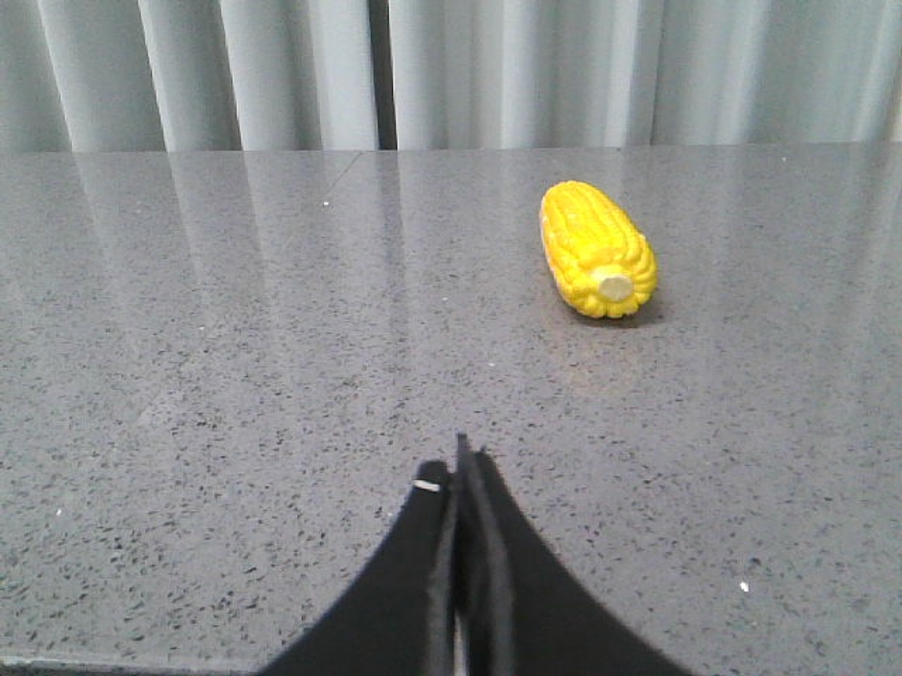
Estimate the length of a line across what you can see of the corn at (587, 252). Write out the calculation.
Real span ~ 5.0 cm
Edges: (550, 269), (639, 229)
Span in pixels = sqrt((639 - 550)**2 + (269 - 229)**2) = 98 px
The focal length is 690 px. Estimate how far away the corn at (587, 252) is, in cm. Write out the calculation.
Depth = focal length * real span / span in pixels = 690 * 5.0 / 98 = 35.2 cm
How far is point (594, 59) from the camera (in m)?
0.70
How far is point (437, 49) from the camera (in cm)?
72.0
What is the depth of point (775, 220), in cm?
50.4
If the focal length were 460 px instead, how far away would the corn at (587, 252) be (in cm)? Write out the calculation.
Depth = focal length * real span / span in pixels = 460 * 5.0 / 98 = 23.5 cm
